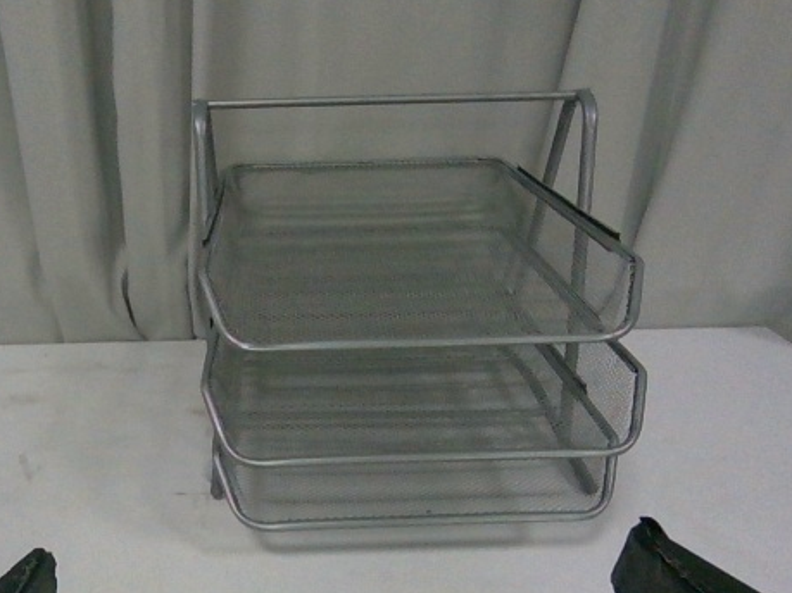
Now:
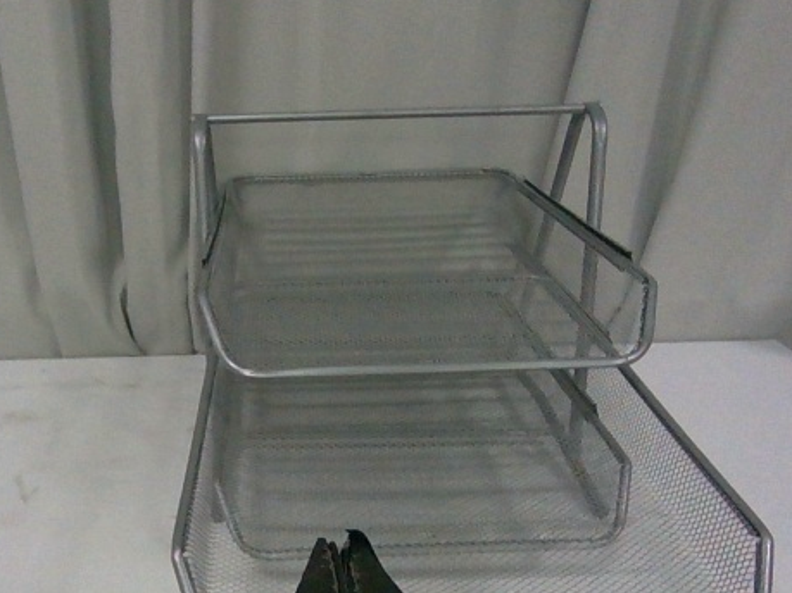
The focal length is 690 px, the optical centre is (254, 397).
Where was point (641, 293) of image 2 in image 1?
[628, 272]
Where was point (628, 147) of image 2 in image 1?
[620, 135]
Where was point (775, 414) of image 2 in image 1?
[763, 397]
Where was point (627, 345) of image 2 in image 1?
[614, 321]
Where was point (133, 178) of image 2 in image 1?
[135, 164]
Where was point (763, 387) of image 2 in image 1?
[752, 371]
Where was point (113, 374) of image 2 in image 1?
[114, 359]
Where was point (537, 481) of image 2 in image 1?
[529, 460]
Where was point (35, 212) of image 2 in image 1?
[38, 198]
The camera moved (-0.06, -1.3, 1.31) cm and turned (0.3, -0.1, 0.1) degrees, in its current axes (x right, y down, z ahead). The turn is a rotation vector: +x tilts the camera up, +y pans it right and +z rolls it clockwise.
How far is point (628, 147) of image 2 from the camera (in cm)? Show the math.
Same point in image 1: (620, 135)
Lens distortion: small
Without the rotation = (620, 135) rotated by (-0.3, 0.1, -0.1) degrees = (620, 138)
Shift in y = 138 - 147 = -9 px, too small to triangulate
Depth by eye ≈ 62.7 cm
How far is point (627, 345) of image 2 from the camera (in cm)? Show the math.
Same point in image 1: (614, 321)
Lens distortion: small
Without the rotation = (614, 321) rotated by (-0.3, 0.1, -0.1) degrees = (615, 324)
Shift in y = 324 - 345 = -21 px
Pixels from centre = 324 - 397 = -73 px
Depth = (focal length * move down - pixels from centre * move ahead) / shift = (690 * (-1.3) - (-73) * 1.31) / (-21) = (-897 - (-95.63)) / (-21) = -801.37 / (-21) = 38.2 cm
